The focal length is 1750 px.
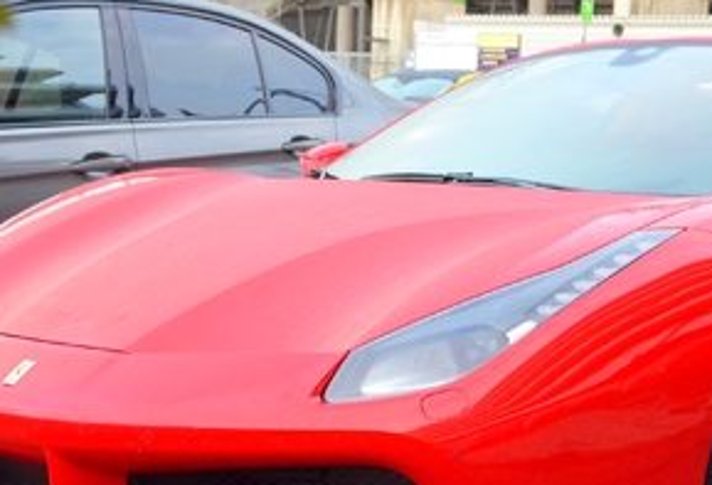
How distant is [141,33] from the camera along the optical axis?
5859 mm

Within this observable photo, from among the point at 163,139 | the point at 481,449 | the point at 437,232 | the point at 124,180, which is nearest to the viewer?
the point at 481,449

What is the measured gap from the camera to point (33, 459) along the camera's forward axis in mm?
2960

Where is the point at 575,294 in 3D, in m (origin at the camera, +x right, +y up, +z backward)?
(0.36, -0.09, -2.88)

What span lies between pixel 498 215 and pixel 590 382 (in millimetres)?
651

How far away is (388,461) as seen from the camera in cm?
266

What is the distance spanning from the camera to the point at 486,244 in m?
3.14

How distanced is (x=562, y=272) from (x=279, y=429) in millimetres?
579

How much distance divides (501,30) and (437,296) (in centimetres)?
3095

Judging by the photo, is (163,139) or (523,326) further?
(163,139)

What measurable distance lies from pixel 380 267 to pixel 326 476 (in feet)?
1.63

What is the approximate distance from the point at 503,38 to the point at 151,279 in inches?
1200

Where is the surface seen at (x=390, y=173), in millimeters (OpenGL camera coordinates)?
(80, 159, -4059)

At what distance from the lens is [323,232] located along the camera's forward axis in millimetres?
3372

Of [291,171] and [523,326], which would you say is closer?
[523,326]

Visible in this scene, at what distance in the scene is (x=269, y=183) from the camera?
387 centimetres

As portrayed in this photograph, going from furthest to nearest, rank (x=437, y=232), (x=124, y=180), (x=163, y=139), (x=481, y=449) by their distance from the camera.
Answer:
(x=163, y=139) → (x=124, y=180) → (x=437, y=232) → (x=481, y=449)

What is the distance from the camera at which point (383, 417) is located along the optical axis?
267 centimetres

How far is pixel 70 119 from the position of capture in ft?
18.4

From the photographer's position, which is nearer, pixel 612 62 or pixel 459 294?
pixel 459 294

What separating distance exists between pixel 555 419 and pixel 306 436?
0.39 m

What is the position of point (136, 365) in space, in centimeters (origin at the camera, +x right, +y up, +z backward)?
(-36, -20, -293)

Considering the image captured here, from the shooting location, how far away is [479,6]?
5104cm
